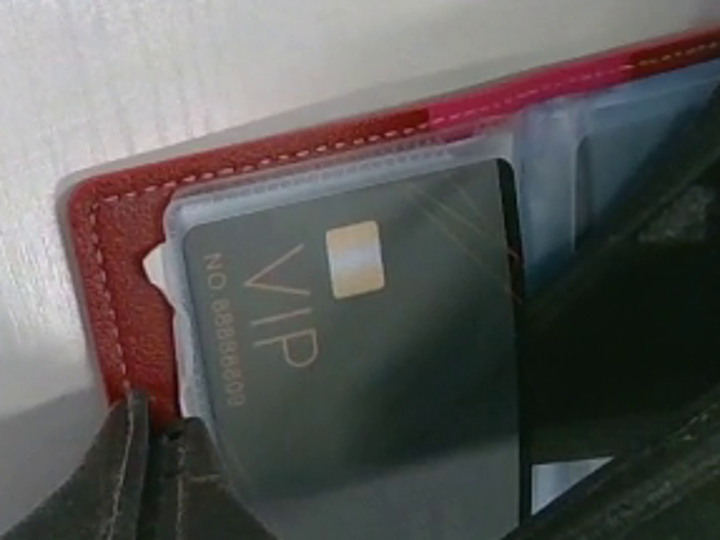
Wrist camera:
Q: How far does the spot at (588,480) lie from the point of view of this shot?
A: Roughly 13.0 cm.
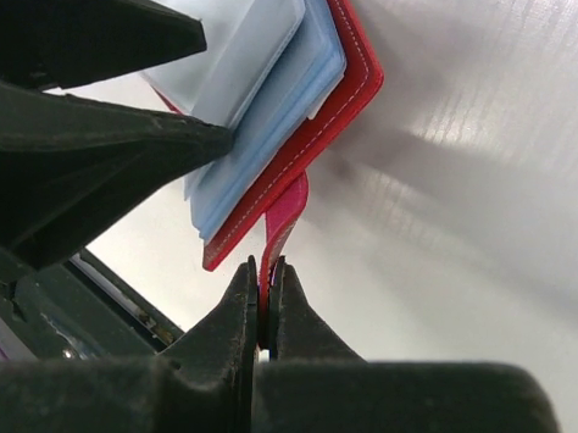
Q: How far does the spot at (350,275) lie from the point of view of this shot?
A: Roughly 20.8 cm.
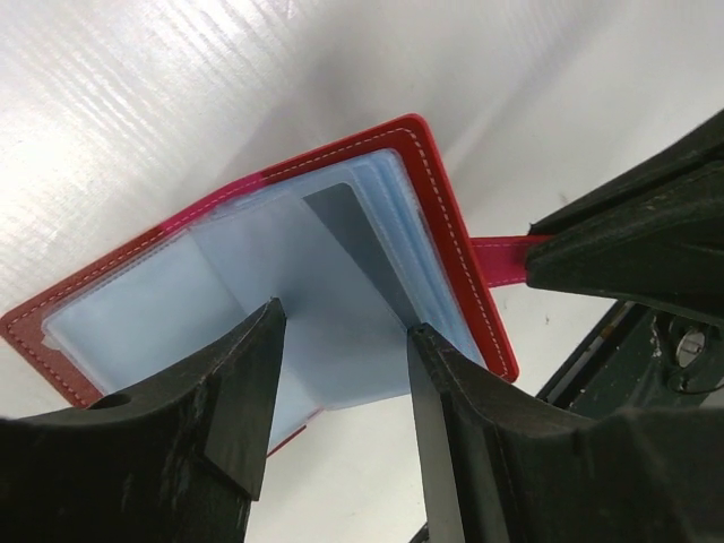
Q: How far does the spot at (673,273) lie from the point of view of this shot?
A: Roughly 11.0 cm.
